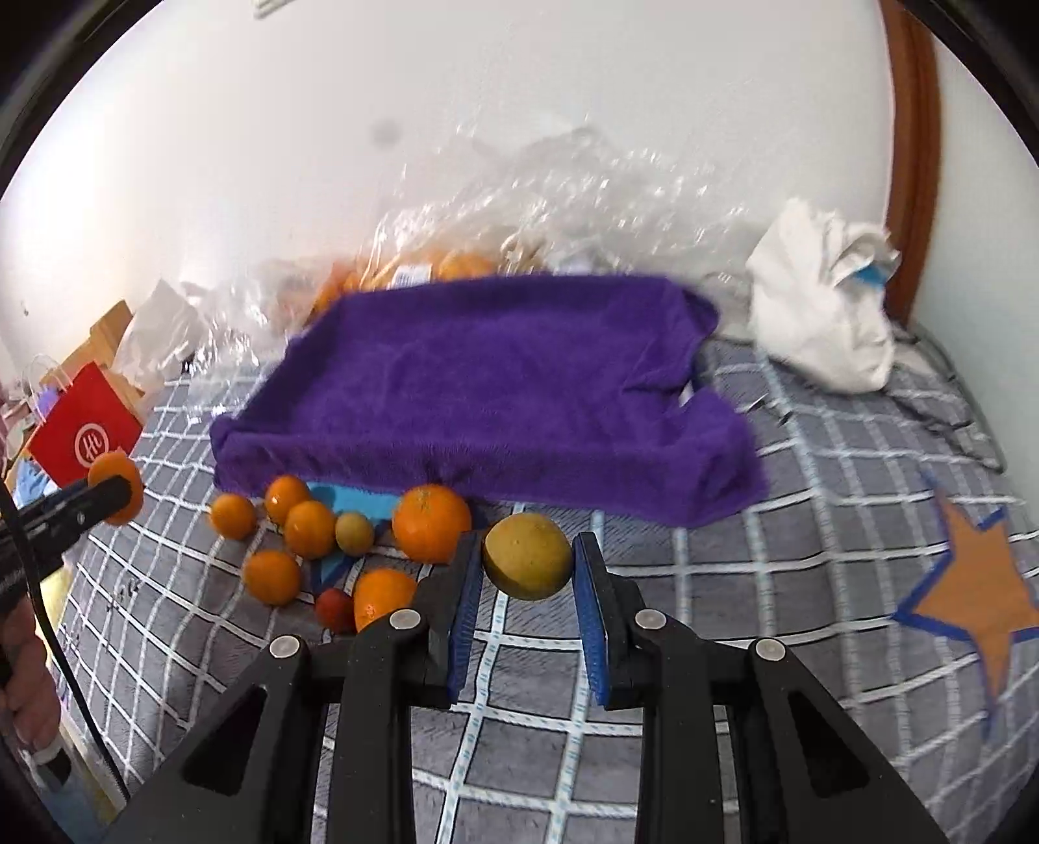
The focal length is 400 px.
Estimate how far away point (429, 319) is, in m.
0.357
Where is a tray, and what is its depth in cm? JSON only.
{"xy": [481, 397], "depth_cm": 27.4}
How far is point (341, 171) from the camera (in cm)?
38.9
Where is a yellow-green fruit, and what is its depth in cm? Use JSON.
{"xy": [528, 563], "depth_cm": 10.2}
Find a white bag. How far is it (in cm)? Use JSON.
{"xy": [825, 319], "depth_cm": 21.1}
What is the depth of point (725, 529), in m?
0.183
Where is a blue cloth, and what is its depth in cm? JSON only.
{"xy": [354, 500], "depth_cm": 22.7}
